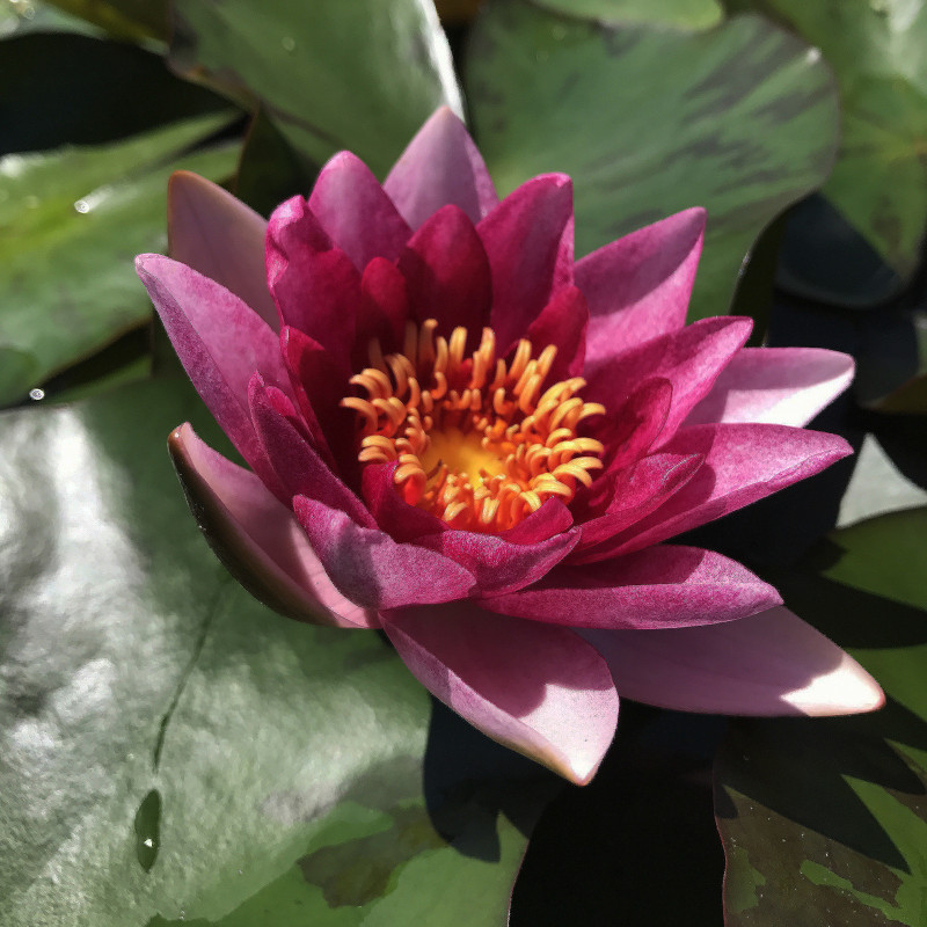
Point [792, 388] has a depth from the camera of 0.188 meters.
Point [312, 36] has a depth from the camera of 0.244 meters.
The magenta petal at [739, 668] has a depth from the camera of 0.176 meters.
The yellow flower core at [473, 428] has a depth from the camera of 0.210 meters.
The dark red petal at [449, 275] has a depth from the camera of 0.190 meters.
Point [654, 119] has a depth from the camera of 0.242 meters.
